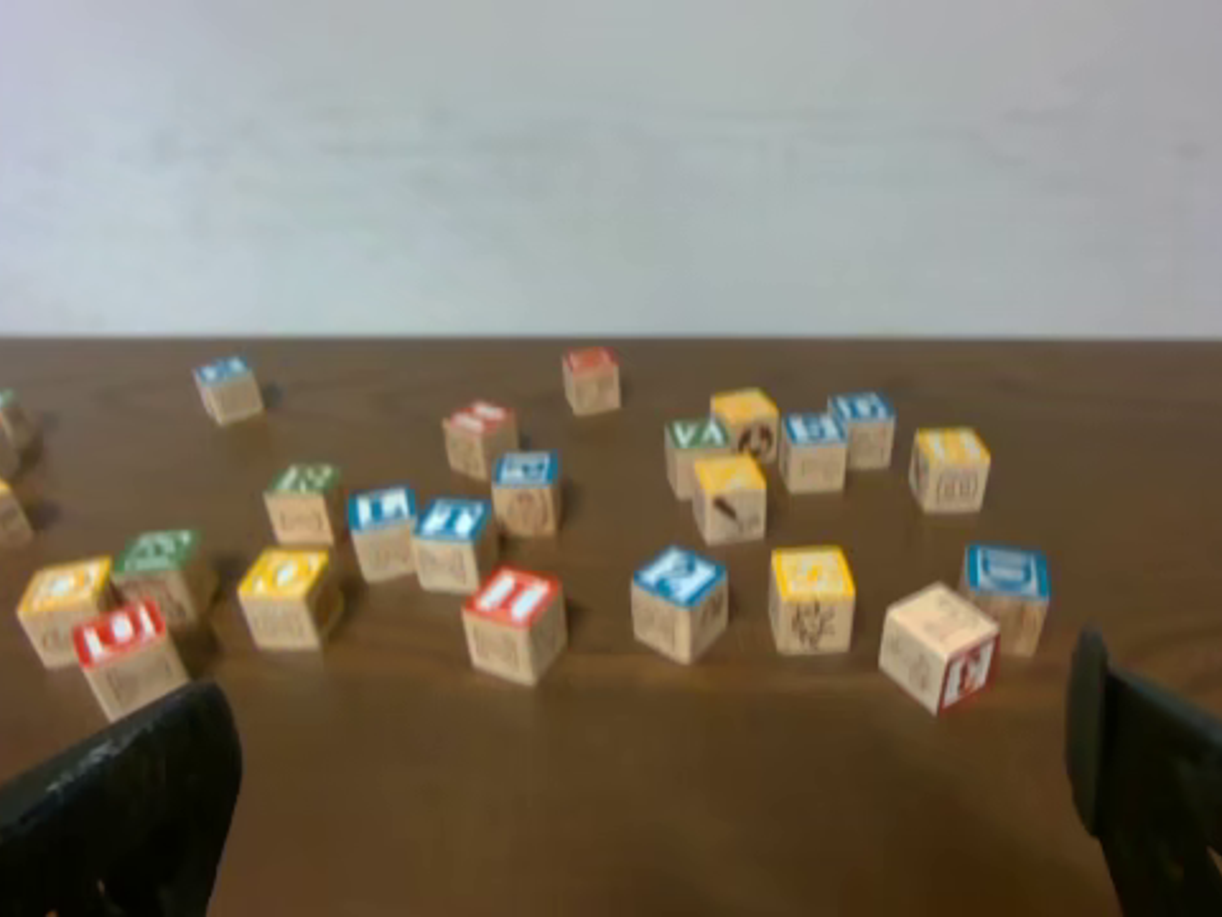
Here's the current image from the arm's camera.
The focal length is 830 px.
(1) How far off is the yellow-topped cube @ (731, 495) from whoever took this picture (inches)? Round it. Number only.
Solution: 15
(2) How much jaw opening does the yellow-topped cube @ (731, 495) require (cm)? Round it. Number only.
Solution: 3
